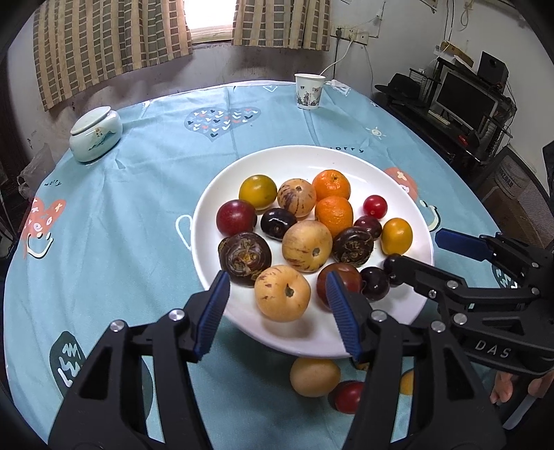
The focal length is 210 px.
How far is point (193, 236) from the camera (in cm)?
17.9
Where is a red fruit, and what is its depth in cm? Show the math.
Location: (235, 216)
Endpoints: (216, 221), (255, 213)
Apparent size = √((255 - 216)² + (221 - 213)²) = 40 px
Actual size ≈ 3.8 cm
Distance = focal length · actual size / apparent size = 210 · 3.8 / 40 = 19.9 cm
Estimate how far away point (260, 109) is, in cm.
43.1
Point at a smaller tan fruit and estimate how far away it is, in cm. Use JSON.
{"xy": [312, 377], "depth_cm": 11.8}
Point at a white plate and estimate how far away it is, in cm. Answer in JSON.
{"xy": [312, 336], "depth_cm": 15.2}
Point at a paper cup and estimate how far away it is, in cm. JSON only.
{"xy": [308, 85], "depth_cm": 40.7}
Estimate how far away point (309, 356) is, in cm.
12.5
